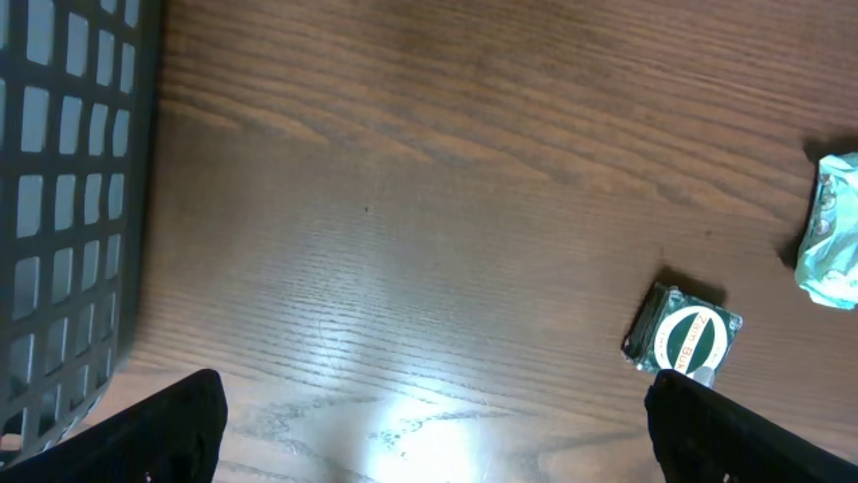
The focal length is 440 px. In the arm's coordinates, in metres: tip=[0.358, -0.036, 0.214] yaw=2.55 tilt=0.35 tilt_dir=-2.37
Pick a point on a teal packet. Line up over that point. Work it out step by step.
Teal packet: at (826, 269)
Spot straight below the gripper: (408, 254)
Error right in the picture: about 0.311 m
Error up in the picture: about -0.007 m
Picture right, in the arm's axes = (cos(yaw), sin(yaw)) = (cos(2.55), sin(2.55)) = (-0.830, 0.558)
Picture up, in the arm's axes = (-sin(yaw), cos(yaw)) = (-0.558, -0.830)
Move = error right * picture right + error up * picture up = 0.311 * (-0.830, 0.558) + (-0.007) * (-0.558, -0.830) = (-0.254, 0.179) m
New position = tip + move = (0.358, -0.036) + (-0.254, 0.179) = (0.104, 0.143) m
Length of the move = sqrt((-0.254)^2 + 0.179^2) = 0.311 m
Lined up before the move (within 0.02 m)? 0.311 >= 0.02, so no
